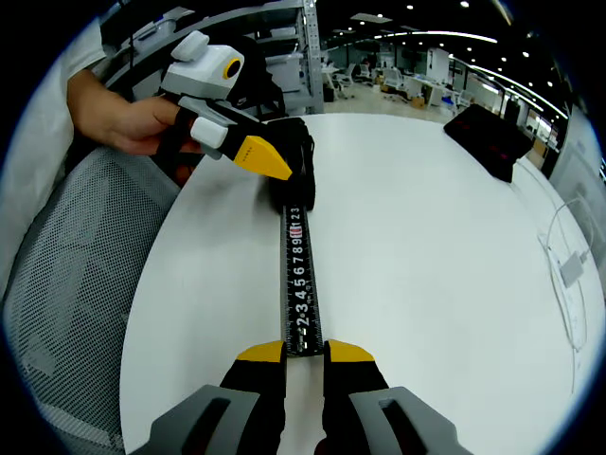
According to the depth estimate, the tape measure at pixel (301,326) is 12 cm from the camera.
